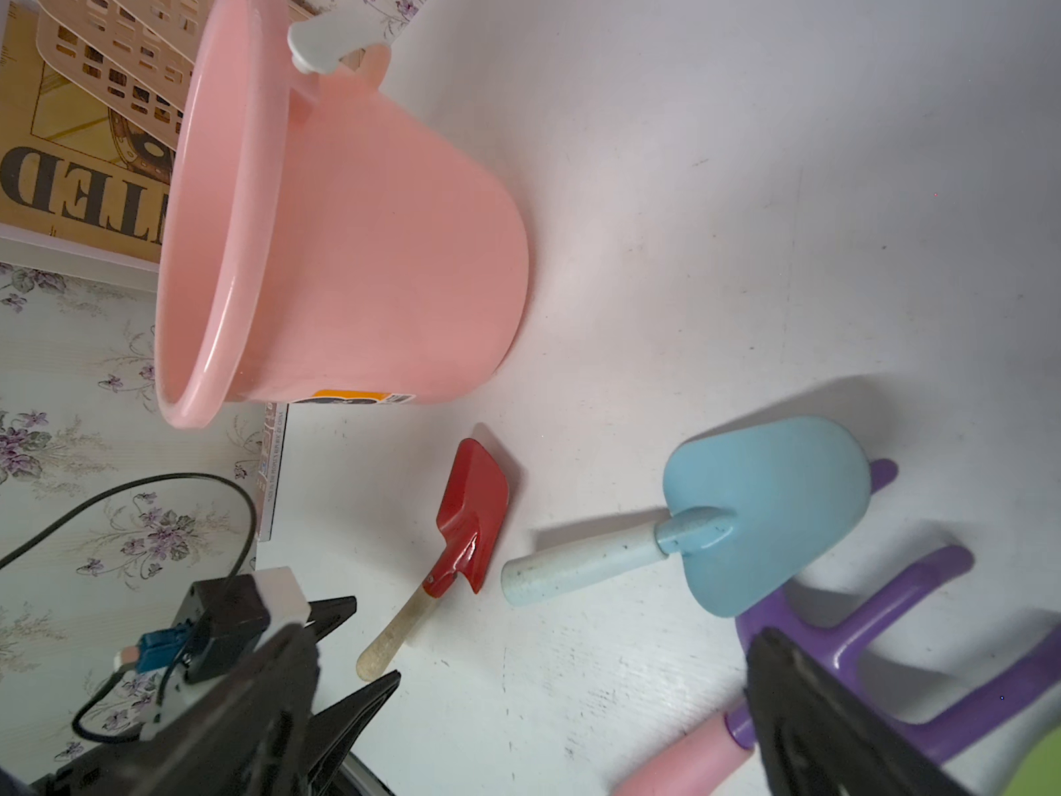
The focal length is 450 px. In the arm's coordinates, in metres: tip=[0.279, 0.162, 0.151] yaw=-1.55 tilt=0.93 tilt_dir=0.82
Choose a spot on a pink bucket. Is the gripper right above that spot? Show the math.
Pink bucket: at (346, 255)
Going straight down, the gripper lands at: (743, 556)
Gap right in the image ~ -0.125 m
Gap up in the image ~ 0.125 m
Image right, in the arm's axes = (cos(yaw), sin(yaw)) = (cos(-1.55), sin(-1.55)) = (0.021, -1.000)
Image up, in the arm's axes = (-sin(yaw), cos(yaw)) = (1.000, 0.021)
Move = gap right * image right + gap up * image up = -0.125 * (0.021, -1.000) + 0.125 * (1.000, 0.021) = (0.122, 0.128) m
Goal = tip + move = (0.279, 0.162) + (0.122, 0.128) = (0.401, 0.290) m
Length of the move = sqrt(0.122**2 + 0.128**2) = 0.177 m
Lined up (within 0.02 m)? 0.177 >= 0.02, so no
